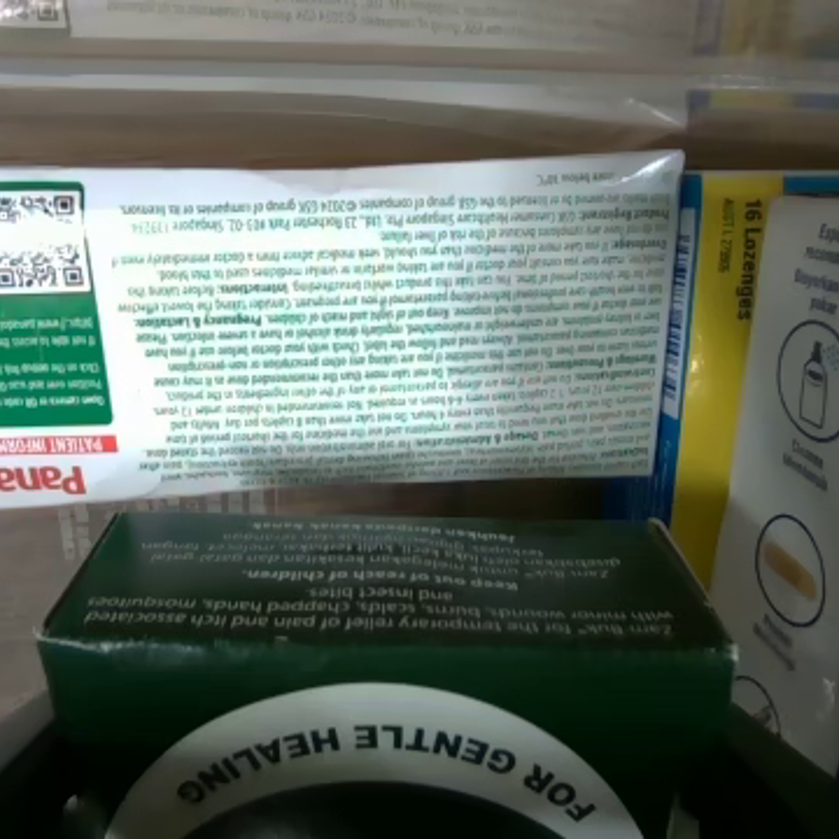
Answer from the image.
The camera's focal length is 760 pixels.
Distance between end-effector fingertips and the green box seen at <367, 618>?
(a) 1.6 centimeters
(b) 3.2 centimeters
b
